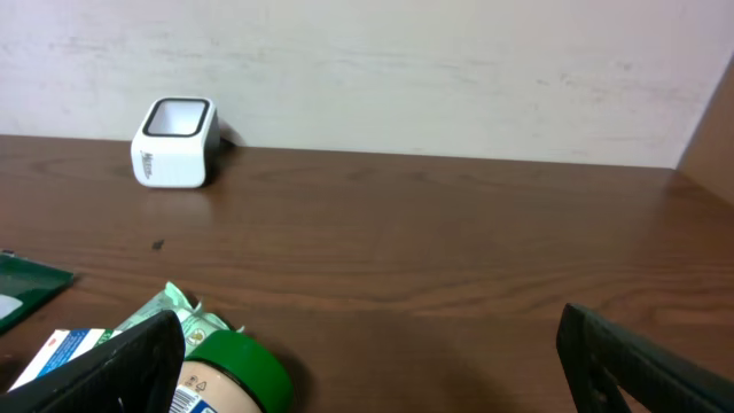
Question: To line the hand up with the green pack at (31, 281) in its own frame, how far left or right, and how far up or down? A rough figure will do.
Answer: Move the gripper 29 centimeters left and 12 centimeters down.

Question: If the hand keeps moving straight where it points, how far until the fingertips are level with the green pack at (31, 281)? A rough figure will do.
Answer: Approx. 19 centimeters.

